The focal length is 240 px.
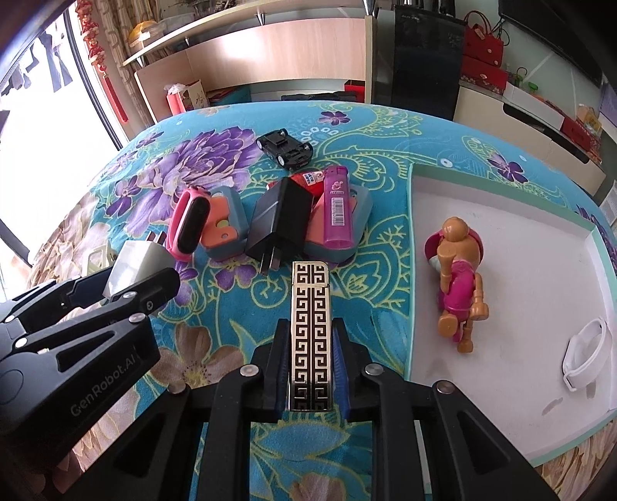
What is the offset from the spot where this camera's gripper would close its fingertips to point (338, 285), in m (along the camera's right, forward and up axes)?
(0.020, 0.031, 0.022)

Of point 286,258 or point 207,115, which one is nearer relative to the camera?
point 286,258

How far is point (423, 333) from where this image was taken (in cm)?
13.1

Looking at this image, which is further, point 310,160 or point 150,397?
point 310,160

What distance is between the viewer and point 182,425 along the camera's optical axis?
5.2cm

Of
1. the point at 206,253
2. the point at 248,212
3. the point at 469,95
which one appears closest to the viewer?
the point at 206,253

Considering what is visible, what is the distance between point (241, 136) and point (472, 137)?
33.1cm

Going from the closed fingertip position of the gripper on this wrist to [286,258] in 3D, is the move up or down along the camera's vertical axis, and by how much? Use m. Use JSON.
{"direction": "up", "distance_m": 0.041}

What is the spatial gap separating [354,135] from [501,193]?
0.18 metres

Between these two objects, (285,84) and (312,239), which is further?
(285,84)

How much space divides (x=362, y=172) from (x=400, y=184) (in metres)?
0.04

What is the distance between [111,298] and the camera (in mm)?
83

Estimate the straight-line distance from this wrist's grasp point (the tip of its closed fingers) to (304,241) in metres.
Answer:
0.06

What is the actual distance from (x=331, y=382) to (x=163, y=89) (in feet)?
5.34

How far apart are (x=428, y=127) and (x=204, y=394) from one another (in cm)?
35.9

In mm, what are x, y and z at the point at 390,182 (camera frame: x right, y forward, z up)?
(80, 209, 80)

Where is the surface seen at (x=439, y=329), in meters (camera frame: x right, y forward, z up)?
(0.070, 0.107, -0.034)

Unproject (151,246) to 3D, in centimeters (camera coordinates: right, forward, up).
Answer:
(-9.5, 12.1, 1.2)

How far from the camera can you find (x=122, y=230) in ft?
0.71

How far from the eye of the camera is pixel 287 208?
0.15 m

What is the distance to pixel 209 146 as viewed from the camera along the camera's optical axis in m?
0.28

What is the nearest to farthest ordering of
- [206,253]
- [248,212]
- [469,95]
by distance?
[206,253]
[248,212]
[469,95]

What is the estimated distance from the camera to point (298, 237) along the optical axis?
0.15 meters

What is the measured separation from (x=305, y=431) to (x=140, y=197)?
12.25 inches

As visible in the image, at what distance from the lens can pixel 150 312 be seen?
0.10 meters

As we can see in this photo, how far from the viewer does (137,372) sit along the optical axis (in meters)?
0.06

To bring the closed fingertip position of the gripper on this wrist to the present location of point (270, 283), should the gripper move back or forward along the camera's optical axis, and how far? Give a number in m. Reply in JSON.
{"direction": "forward", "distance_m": 0.035}
